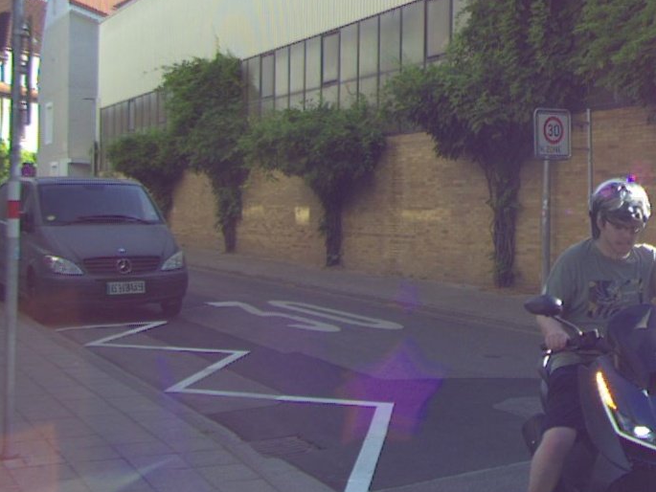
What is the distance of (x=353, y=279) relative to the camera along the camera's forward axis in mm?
18397

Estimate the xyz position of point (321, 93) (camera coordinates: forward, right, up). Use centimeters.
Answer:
(2254, -10, 342)

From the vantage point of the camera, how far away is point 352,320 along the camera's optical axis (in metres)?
12.7

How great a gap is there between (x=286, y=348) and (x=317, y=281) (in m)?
8.01

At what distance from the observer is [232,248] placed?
27.7m

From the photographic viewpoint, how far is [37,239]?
43.1ft

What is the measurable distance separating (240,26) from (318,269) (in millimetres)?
9158

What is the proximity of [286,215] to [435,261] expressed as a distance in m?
7.06

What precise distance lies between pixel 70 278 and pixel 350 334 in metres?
3.72

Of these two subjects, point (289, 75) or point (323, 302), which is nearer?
point (323, 302)

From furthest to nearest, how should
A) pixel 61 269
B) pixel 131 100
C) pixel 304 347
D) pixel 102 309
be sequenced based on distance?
1. pixel 131 100
2. pixel 102 309
3. pixel 61 269
4. pixel 304 347

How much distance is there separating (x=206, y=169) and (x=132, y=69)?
10.1 metres

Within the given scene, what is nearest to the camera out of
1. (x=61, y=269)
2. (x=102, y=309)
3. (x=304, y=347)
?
(x=304, y=347)

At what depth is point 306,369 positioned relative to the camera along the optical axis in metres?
8.99

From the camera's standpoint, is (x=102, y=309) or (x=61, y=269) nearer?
(x=61, y=269)

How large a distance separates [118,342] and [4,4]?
6166 cm

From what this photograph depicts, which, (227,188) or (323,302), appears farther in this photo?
(227,188)

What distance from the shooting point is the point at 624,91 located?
12306mm

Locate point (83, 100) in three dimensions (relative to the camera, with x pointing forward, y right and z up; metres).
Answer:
(46.94, -10.95, 6.52)

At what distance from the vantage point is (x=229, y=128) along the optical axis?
86.2 feet

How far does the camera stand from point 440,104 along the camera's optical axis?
1515 centimetres

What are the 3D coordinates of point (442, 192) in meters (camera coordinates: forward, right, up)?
(17.79, 2.15, 0.95)

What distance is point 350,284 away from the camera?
17590 mm
